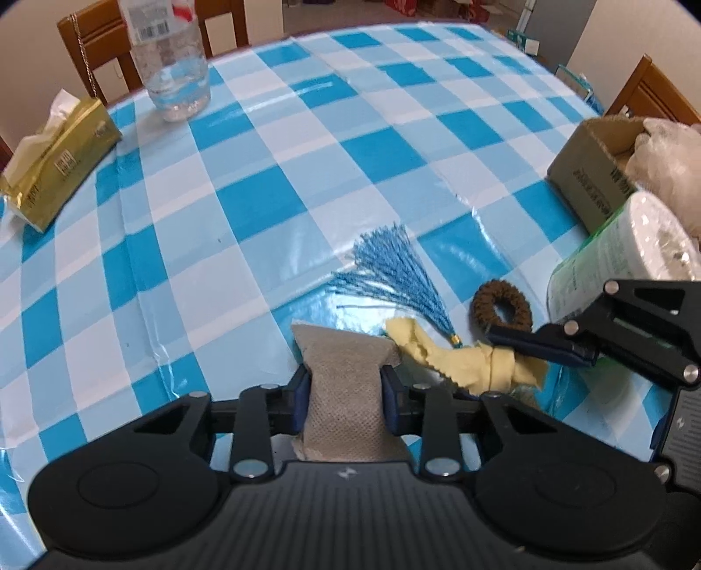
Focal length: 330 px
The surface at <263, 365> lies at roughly 18.9 centimetres from the camera.
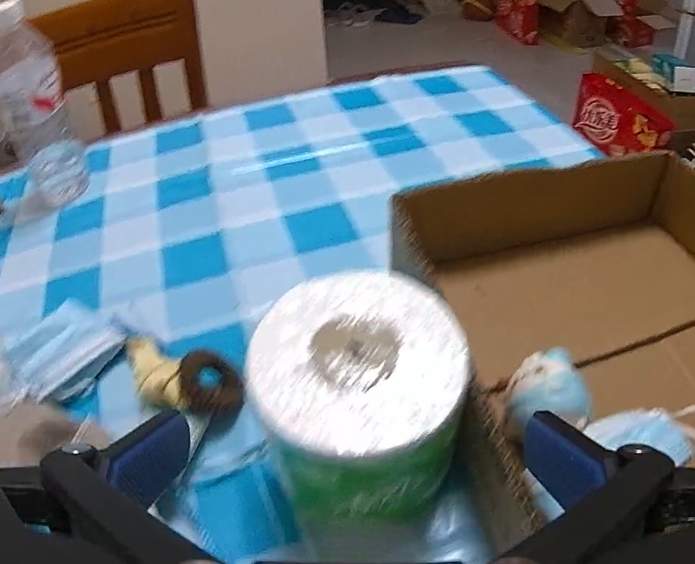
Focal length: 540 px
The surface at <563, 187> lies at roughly 37.8 centimetres from the camera.
